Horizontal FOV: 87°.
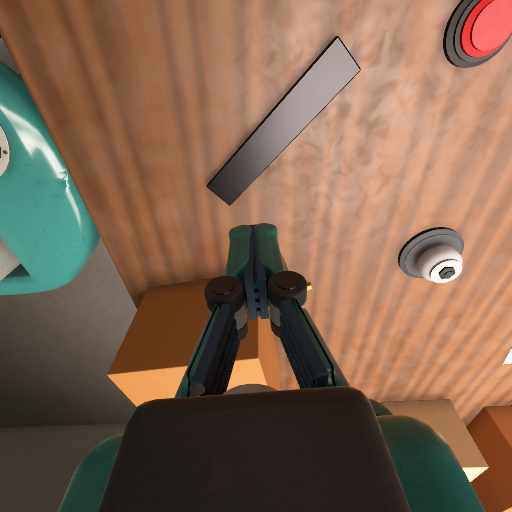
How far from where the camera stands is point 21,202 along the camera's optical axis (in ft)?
1.571

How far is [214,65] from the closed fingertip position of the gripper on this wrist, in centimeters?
33.0

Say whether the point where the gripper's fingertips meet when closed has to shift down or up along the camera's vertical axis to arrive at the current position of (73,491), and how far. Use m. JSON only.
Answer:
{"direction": "down", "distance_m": 0.039}

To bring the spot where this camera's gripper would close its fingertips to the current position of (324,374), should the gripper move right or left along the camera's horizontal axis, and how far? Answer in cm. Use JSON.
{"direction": "right", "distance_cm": 1.9}

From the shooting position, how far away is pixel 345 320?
641 mm

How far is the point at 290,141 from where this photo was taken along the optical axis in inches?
15.37

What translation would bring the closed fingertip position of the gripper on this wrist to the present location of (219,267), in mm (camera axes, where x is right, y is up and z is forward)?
(-74, -22, 409)

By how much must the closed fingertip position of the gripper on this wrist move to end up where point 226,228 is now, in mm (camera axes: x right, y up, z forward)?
(-54, 51, 355)

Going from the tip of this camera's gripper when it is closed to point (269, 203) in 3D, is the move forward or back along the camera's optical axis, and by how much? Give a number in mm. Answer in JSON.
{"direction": "forward", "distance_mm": 326}

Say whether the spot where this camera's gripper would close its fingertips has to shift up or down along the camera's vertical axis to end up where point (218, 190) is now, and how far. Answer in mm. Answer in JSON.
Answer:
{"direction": "up", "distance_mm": 107}

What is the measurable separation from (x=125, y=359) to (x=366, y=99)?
531mm

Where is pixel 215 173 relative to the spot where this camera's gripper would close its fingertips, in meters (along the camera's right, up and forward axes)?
(-0.065, 0.134, 0.295)

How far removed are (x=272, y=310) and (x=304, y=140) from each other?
361 mm

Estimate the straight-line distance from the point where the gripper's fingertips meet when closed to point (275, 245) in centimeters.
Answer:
1.7

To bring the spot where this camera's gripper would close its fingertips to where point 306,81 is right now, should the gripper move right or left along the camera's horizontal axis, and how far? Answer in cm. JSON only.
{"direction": "right", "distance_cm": 6.6}

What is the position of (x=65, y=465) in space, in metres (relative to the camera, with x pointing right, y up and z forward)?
(-1.869, -2.055, 2.633)

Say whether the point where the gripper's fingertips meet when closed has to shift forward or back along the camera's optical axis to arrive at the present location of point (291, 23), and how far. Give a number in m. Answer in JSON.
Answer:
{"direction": "forward", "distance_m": 0.187}

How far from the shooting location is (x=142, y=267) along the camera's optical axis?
0.545 metres

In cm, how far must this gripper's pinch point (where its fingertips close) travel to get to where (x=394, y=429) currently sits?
9.6

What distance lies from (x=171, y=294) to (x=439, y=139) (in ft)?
1.739
